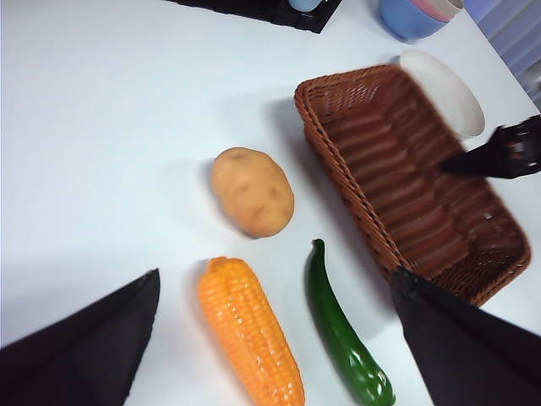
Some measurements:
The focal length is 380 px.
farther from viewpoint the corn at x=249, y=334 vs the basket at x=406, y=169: basket
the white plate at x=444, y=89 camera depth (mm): 749
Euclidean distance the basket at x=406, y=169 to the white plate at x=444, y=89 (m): 0.335
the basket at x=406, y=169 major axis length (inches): 11.4
